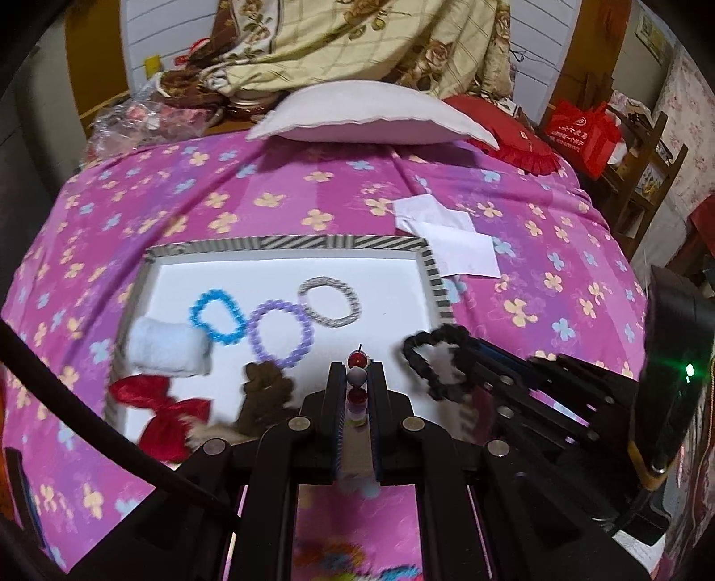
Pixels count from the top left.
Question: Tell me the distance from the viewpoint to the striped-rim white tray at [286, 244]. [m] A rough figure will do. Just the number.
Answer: 0.29

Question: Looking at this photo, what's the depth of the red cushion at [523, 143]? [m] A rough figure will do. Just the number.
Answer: 0.49

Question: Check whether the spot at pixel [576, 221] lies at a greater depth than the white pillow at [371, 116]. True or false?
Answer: true

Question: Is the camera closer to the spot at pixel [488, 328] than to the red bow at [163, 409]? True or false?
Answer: false

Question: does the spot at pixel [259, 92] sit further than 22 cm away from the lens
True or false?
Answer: true

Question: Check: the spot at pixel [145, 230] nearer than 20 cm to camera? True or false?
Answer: false

